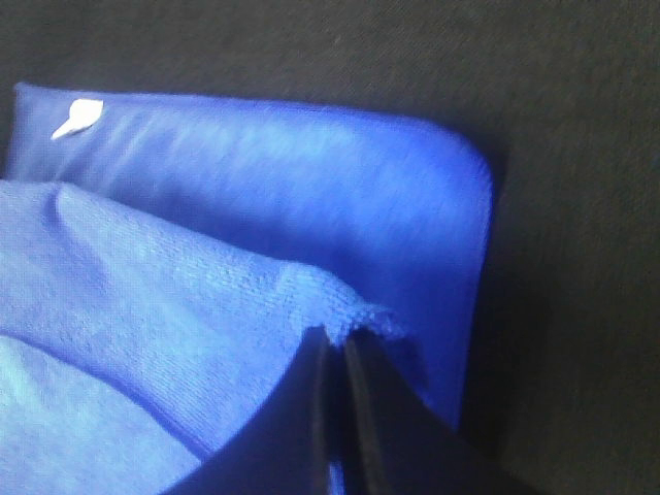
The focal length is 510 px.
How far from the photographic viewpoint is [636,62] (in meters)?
0.182

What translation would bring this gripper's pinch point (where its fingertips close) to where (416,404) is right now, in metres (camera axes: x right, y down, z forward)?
(0.013, -0.003, -0.038)

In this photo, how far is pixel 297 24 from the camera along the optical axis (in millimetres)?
257

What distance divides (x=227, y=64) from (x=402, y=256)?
5.85 inches

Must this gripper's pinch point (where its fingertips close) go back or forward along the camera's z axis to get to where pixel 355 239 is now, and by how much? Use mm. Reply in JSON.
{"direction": "forward", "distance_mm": 85}

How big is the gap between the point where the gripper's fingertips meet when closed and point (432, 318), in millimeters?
78

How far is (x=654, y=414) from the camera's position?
160 mm

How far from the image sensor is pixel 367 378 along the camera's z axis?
0.090m

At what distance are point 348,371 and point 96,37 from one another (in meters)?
0.315

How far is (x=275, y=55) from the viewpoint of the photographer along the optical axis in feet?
0.851

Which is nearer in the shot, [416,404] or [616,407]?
[416,404]

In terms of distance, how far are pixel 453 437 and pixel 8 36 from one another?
0.428 m

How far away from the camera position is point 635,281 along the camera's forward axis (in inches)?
6.67

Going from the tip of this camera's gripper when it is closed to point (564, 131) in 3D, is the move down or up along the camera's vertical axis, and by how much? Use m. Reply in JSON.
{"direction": "up", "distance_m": 0.067}

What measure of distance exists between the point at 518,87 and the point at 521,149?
1.01 inches

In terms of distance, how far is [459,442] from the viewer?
7.2 centimetres

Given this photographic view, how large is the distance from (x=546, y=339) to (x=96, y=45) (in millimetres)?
307

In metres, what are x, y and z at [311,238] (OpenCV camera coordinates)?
(-0.008, 0.004, 0.215)

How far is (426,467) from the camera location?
6.5 centimetres

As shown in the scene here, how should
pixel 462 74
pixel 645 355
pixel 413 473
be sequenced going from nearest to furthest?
1. pixel 413 473
2. pixel 645 355
3. pixel 462 74

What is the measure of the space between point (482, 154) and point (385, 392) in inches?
5.36

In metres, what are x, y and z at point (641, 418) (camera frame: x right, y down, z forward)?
(0.097, 0.058, 0.161)

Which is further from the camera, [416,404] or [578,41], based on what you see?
[578,41]

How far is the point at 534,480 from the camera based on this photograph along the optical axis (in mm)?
172

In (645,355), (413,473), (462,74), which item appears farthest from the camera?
(462,74)

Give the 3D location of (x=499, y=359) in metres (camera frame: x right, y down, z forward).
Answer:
(0.060, 0.046, 0.185)

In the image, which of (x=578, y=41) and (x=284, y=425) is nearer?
(x=284, y=425)
